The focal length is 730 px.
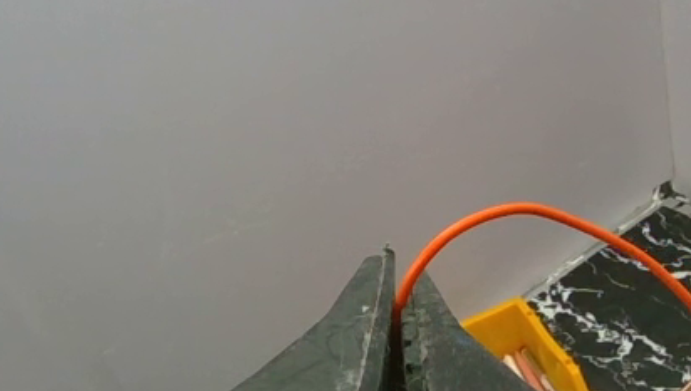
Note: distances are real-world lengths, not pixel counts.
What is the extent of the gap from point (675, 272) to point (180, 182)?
614 millimetres

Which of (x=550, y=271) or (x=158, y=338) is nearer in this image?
(x=158, y=338)

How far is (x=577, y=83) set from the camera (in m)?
0.902

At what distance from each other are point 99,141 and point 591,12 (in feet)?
1.936

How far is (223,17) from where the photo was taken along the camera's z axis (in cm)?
67.6

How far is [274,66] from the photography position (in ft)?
2.340

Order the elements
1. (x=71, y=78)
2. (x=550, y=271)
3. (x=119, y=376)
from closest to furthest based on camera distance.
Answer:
(x=71, y=78)
(x=119, y=376)
(x=550, y=271)

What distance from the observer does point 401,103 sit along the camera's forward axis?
31.24 inches

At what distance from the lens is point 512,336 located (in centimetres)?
84.4

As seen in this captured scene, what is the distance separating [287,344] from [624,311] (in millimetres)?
409

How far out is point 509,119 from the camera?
2.859 feet

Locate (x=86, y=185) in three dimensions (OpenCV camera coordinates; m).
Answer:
(-0.231, -0.009, 0.671)

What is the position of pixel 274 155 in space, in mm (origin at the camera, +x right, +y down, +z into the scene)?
(-70, -41, 744)

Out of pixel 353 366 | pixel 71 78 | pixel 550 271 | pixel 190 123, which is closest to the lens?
pixel 353 366

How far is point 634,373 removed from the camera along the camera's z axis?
0.786 m

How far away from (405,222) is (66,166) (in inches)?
14.59

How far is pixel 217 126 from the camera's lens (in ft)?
2.320

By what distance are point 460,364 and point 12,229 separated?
0.640 m

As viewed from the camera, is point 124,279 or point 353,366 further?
point 124,279

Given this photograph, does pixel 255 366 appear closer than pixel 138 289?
No

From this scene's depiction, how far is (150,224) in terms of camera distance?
71.0 cm

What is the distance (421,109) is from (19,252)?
0.425m

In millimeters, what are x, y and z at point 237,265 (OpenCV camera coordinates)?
(-110, 73, 765)
